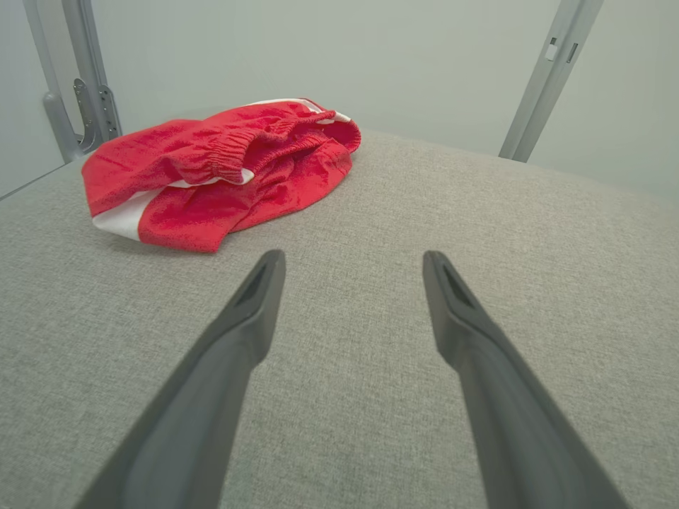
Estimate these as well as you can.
depth to the spot at pixel <100, 318>: 19 cm.
real distance the spot at pixel <82, 442> to the spot at pixel <4, 469>: 3 cm.
depth reading for the spot at pixel <665, 365>: 21 cm.
the spot at pixel <665, 365> distance from the spot at pixel <100, 318>: 33 cm.
more distant of the spot at pixel <82, 442> / the spot at pixel <476, 47>: The spot at pixel <476, 47>.
nearer of the spot at pixel <640, 367> and the spot at pixel <3, 449>: The spot at pixel <3, 449>.
